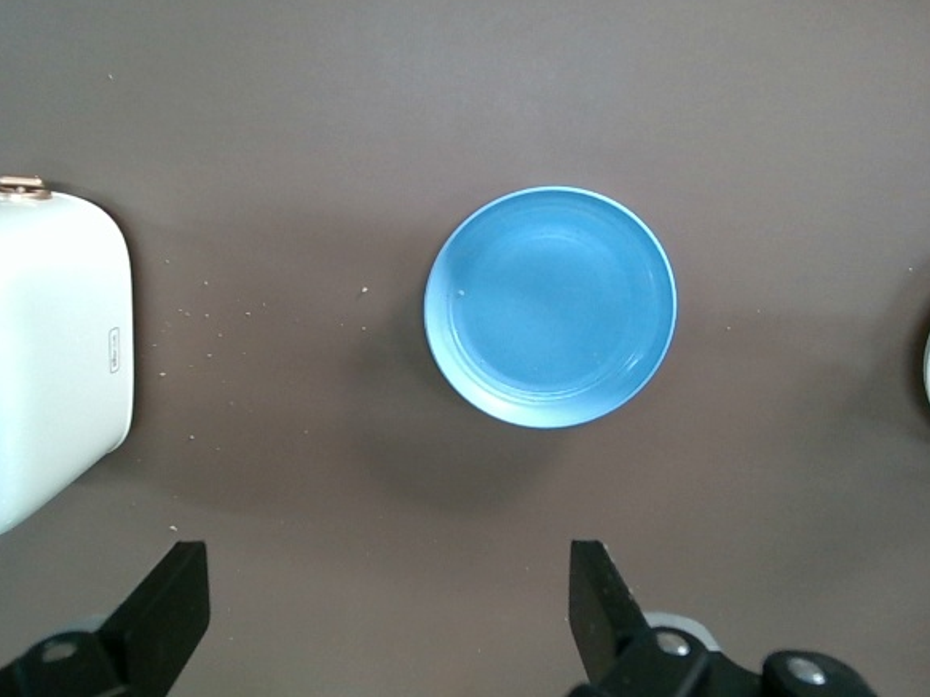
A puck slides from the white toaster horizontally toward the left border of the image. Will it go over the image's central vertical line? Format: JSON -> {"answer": "no"}
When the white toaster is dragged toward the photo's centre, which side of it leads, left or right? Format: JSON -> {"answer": "right"}
